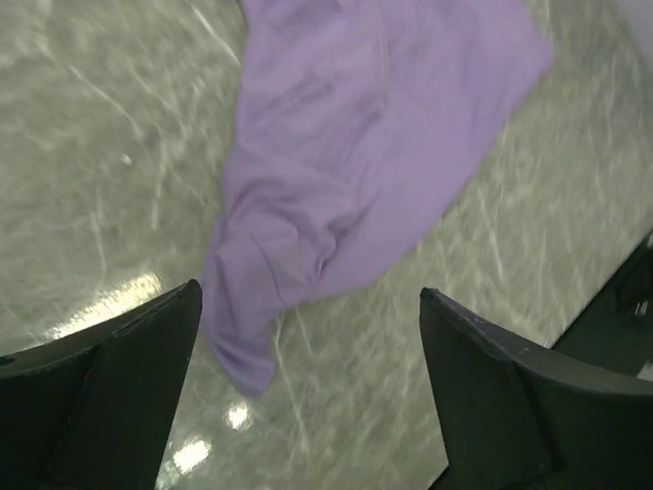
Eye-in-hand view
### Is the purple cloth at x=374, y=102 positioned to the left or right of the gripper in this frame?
Easy: right.

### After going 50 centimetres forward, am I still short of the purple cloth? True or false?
false

